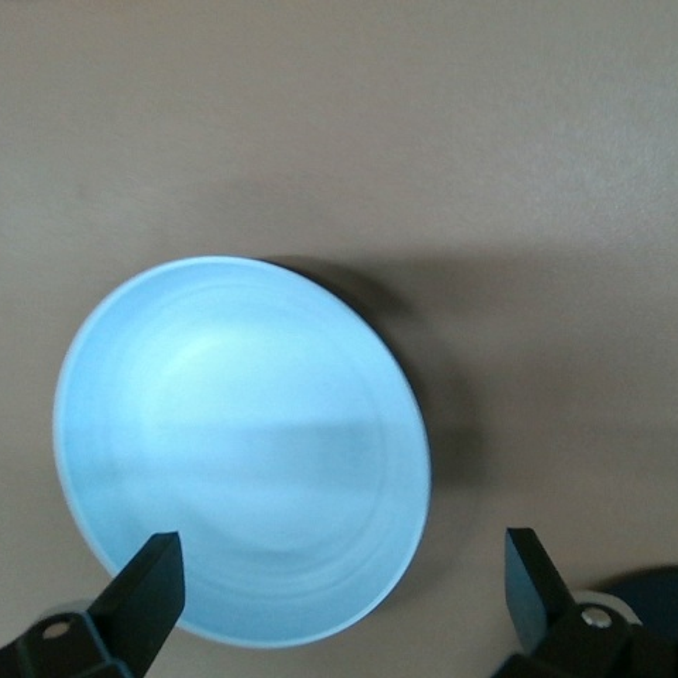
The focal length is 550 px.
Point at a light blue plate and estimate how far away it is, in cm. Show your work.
Location: (233, 413)
Edge pixels: (82, 327), (403, 571)
Size in pixels = √((403 - 82)² + (571 - 327)²) = 403 px
Physical size ≈ 19.9 cm
Depth = focal length × physical size / size in pixels = 550 × 19.9 / 403 = 27.2 cm
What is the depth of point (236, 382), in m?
0.288
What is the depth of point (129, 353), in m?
0.291
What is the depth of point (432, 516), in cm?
28.1
